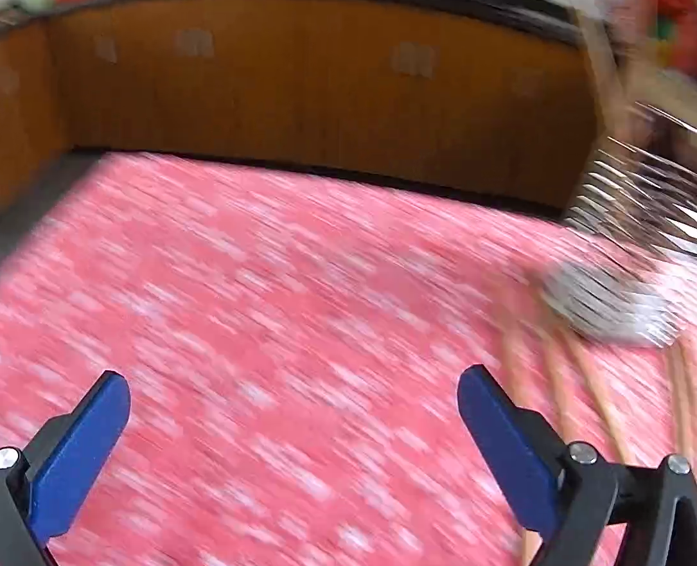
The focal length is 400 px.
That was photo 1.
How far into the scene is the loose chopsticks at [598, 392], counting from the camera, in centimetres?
23.4
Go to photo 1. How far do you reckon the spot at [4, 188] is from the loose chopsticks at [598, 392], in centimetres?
177.4
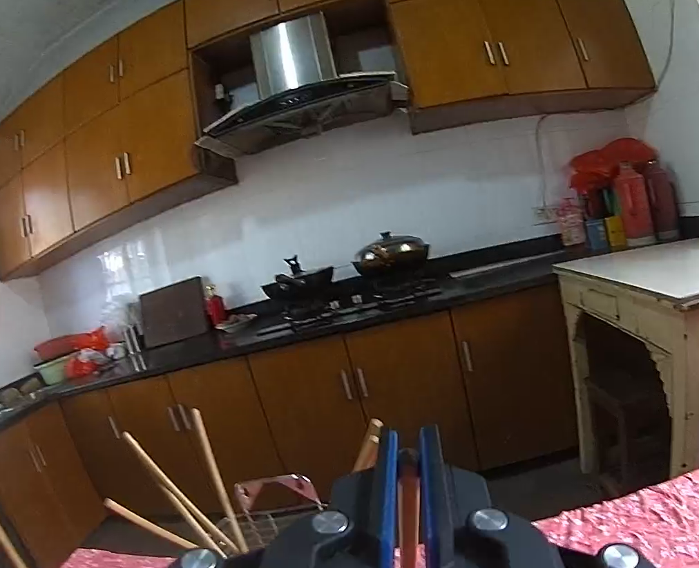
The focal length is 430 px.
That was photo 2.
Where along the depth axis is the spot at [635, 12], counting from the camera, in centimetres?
127.3
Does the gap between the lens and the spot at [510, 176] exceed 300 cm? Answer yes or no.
no
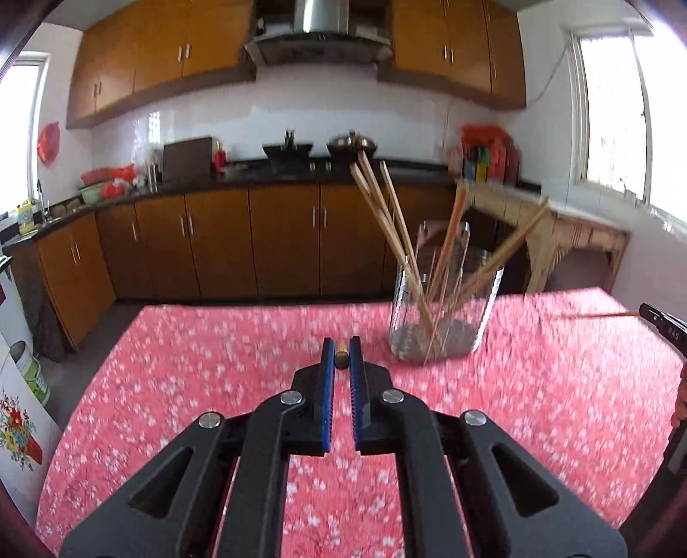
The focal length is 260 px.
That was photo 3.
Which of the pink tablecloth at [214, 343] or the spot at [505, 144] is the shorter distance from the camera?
pink tablecloth at [214, 343]
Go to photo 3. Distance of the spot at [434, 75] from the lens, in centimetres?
120.2
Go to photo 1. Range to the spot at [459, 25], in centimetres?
100.4
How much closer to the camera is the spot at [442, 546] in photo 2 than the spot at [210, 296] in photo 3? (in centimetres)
139.3
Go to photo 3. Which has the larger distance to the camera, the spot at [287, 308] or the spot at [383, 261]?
spot at [383, 261]
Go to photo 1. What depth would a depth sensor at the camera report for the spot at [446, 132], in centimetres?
128.2
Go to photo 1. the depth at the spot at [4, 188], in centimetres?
107.6
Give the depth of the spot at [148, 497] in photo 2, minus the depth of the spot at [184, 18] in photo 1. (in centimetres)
60.2
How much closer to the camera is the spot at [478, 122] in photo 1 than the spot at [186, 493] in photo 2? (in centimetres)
35.1
